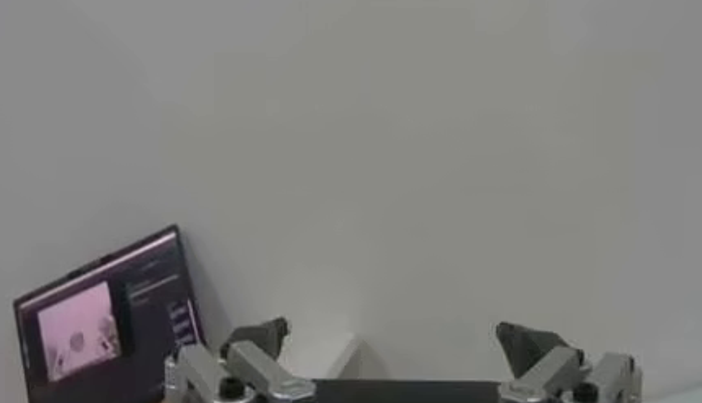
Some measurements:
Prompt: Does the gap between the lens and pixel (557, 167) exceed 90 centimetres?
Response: No.

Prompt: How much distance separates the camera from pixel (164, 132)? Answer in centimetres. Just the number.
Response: 80.1

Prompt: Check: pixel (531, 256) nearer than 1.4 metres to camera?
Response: Yes.

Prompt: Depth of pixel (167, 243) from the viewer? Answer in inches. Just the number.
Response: 32.2

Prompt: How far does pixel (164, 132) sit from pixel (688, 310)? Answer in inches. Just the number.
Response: 29.0

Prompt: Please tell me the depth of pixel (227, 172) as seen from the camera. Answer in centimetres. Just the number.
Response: 78.0

